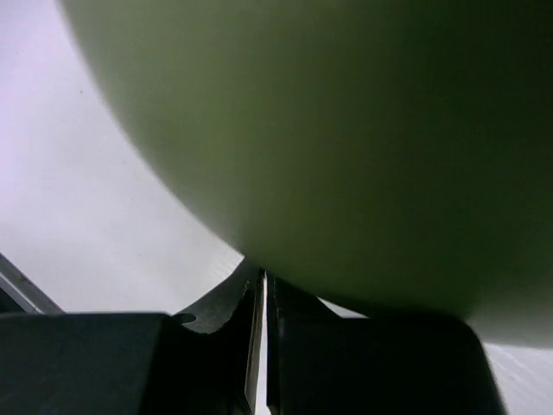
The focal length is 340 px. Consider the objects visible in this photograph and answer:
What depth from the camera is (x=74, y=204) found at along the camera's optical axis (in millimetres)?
284

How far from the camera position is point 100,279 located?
268 mm

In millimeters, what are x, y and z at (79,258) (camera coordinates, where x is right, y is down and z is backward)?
(-161, 40, -276)

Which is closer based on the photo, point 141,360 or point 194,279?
point 141,360

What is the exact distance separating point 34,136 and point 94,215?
4.10 inches

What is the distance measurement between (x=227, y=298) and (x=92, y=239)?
232mm

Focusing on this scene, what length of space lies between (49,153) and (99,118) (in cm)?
5.8

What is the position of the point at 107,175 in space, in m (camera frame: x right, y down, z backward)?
(-0.139, -0.028, -0.279)

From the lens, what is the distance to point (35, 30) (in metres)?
0.322

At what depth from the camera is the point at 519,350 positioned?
189mm

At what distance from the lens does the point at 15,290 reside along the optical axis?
0.950 ft

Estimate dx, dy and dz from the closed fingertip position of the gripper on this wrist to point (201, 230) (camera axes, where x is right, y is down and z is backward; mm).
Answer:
(-50, -4, -100)

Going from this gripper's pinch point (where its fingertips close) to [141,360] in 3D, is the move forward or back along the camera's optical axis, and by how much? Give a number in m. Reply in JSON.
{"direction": "back", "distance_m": 0.119}

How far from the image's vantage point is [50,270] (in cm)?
28.2

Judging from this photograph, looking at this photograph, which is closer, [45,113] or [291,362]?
[291,362]

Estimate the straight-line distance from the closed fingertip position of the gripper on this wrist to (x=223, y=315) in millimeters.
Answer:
73

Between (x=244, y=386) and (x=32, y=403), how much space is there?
0.041 meters

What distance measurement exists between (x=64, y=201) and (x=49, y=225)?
0.080 feet

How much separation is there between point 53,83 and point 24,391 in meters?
0.358

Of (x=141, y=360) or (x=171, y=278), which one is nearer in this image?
(x=141, y=360)

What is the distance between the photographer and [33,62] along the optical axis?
318mm

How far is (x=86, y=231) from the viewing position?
0.277 metres

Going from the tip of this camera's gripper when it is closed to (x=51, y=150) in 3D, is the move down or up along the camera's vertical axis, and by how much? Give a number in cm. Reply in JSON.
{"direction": "up", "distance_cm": 7.2}

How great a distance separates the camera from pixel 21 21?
0.329 meters

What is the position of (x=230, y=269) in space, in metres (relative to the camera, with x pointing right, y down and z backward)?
(-0.033, 0.042, -0.240)
